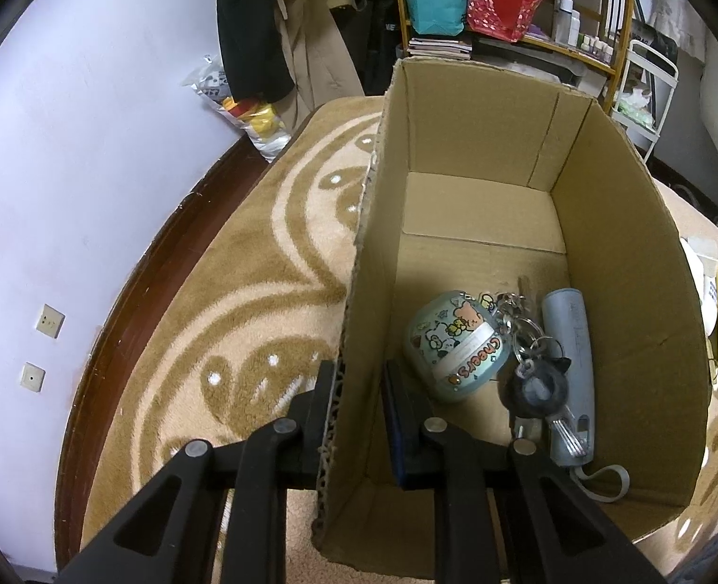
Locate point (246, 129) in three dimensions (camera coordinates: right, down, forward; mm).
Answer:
(-392, -568, 853)

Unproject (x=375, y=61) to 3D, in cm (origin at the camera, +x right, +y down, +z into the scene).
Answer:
(5.6, -80.2, 78.6)

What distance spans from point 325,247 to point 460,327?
140 mm

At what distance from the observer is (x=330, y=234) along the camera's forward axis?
0.252m

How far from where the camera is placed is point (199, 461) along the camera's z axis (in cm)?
5.7

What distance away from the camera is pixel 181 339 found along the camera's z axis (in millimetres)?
229

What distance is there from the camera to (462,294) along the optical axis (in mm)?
164

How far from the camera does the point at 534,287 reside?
18.3 centimetres

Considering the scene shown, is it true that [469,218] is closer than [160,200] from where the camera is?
Yes

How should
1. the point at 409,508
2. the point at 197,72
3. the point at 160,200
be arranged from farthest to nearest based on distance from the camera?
the point at 160,200, the point at 197,72, the point at 409,508

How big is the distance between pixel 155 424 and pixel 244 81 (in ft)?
2.883

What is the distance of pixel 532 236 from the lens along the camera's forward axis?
20.0cm

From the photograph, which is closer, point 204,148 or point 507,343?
point 507,343

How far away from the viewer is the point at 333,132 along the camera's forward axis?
33.6cm

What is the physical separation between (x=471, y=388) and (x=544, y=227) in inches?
6.00

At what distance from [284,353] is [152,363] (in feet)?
0.473

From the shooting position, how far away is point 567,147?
6.52 inches
